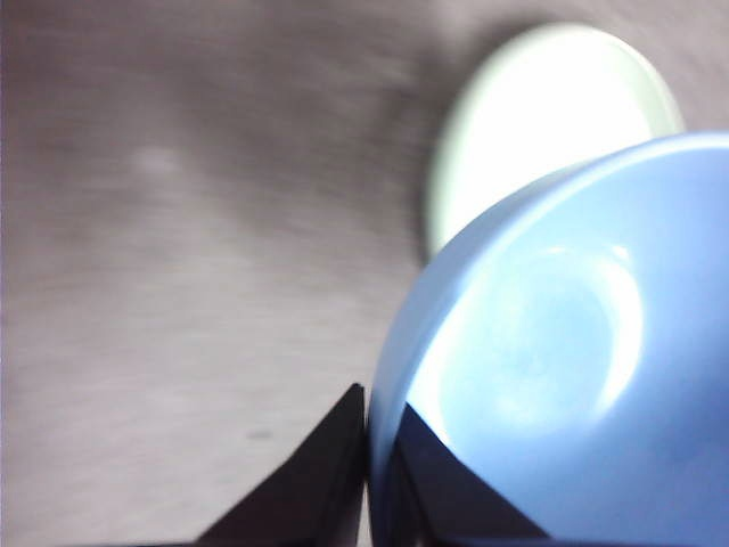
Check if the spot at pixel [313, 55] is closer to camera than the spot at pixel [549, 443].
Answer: No.
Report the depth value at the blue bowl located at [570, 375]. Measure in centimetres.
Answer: 17.2 cm.
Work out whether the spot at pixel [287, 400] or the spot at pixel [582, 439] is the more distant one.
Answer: The spot at pixel [287, 400].
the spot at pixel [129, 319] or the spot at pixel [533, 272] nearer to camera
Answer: The spot at pixel [533, 272].
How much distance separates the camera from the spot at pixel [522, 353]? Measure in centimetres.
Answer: 16.7 cm.
